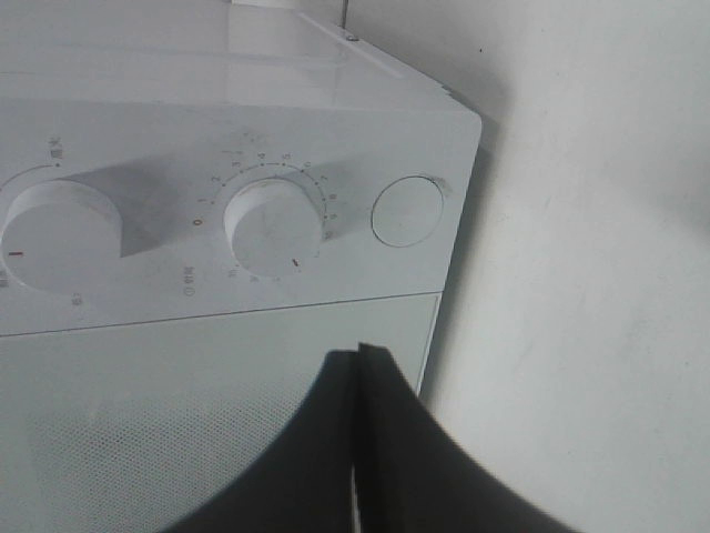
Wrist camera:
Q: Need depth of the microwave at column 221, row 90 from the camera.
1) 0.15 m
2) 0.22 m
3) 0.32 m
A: 2
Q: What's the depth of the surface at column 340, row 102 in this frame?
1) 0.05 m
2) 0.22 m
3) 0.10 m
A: 2
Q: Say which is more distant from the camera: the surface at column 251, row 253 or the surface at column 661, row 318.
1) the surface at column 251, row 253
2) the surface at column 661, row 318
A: 1
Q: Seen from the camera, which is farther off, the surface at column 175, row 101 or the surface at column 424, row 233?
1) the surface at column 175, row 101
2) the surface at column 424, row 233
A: 2
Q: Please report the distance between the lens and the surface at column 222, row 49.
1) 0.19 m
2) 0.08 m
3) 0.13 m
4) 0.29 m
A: 4
